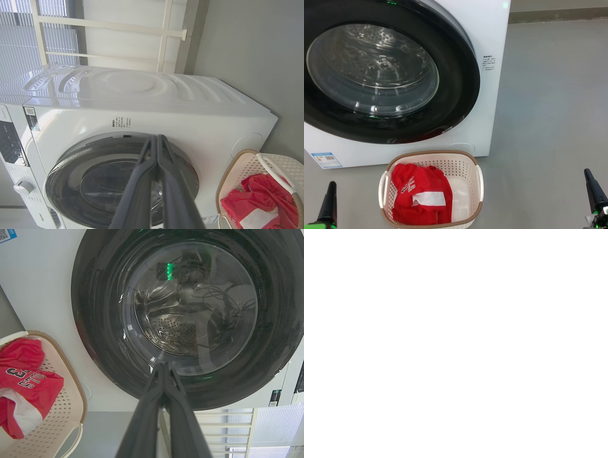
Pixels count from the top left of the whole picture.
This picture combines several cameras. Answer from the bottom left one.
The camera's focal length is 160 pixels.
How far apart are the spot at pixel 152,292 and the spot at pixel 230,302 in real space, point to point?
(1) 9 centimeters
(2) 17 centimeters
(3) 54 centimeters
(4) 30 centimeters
2
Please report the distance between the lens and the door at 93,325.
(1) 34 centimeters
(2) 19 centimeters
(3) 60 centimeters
1
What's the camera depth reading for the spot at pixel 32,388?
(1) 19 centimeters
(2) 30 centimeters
2
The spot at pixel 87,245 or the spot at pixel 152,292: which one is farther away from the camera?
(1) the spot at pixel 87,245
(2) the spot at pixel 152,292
2
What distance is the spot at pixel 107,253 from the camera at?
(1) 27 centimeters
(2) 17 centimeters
1
